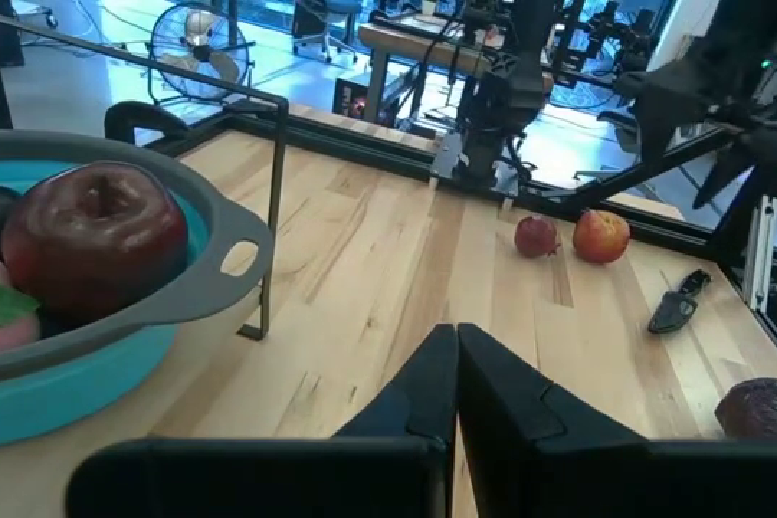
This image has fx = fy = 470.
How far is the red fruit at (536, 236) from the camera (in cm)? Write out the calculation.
Actual span ≈ 4.9 cm
Endpoints: (514, 236), (557, 236)
Span in pixels = 557 − 514 = 43 px
Distance = focal length × actual span ÷ span in pixels = 470 × 4.9 ÷ 43 = 53.6 cm
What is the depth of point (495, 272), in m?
0.503
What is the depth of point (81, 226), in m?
0.207
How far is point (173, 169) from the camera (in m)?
0.278
